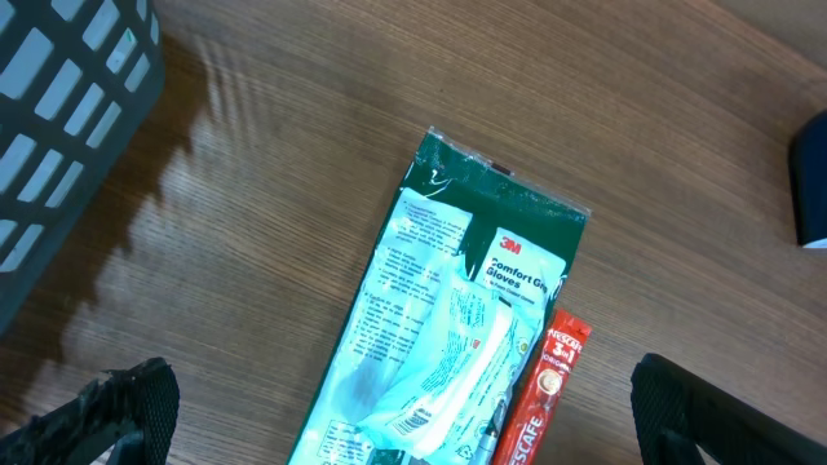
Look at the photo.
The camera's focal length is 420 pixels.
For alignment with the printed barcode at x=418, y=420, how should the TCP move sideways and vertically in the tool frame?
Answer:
3 mm right; 130 mm down
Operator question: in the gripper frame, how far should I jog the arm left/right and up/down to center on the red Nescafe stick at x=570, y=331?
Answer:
114 mm right; 126 mm down
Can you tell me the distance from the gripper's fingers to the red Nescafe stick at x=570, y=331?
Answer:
242 mm
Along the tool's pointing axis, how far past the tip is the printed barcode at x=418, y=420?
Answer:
98 mm
